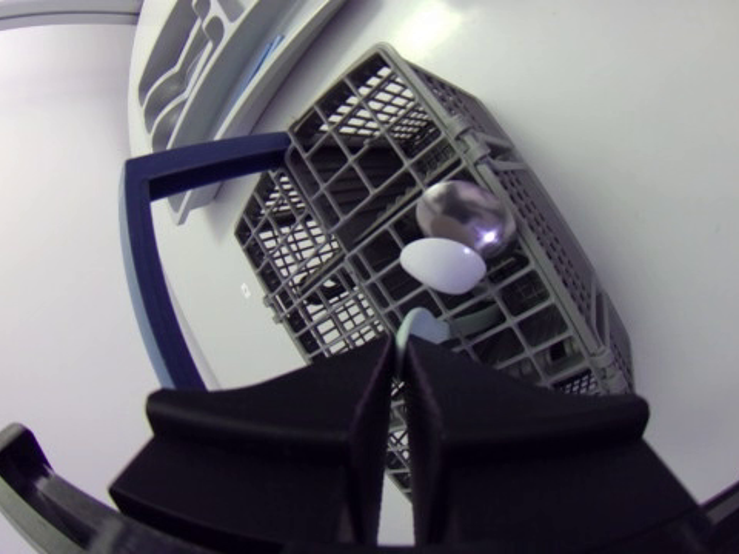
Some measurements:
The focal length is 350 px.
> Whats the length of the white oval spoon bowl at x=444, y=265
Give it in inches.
The longest measurement of the white oval spoon bowl at x=444, y=265 is around 1.0in.
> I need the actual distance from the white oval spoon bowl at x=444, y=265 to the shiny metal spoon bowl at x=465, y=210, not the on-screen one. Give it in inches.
Measured point to point, the white oval spoon bowl at x=444, y=265 and the shiny metal spoon bowl at x=465, y=210 are 0.7in apart.
